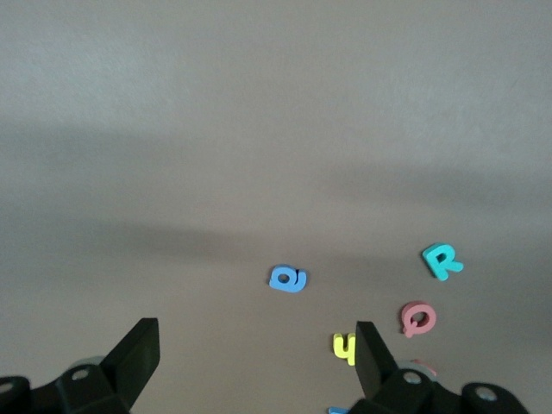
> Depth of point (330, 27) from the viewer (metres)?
approx. 0.271 metres
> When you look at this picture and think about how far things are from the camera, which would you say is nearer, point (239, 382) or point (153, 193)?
point (153, 193)
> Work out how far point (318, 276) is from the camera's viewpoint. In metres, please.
approx. 0.324 metres
